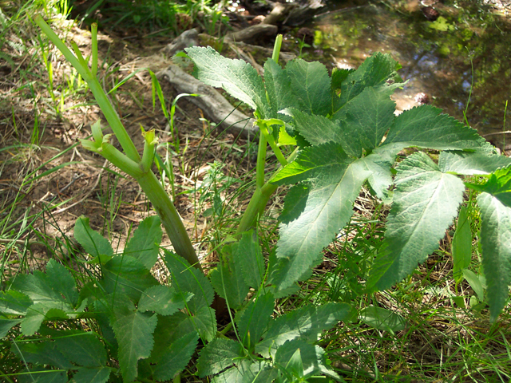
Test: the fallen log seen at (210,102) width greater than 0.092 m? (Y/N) N.
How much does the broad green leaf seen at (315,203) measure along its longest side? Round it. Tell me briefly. Around 0.19 m, longest side.
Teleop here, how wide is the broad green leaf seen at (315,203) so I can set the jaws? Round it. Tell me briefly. It measures about 0.11 m.
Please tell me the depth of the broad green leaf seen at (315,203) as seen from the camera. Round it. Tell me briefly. Its depth is about 0.65 m.
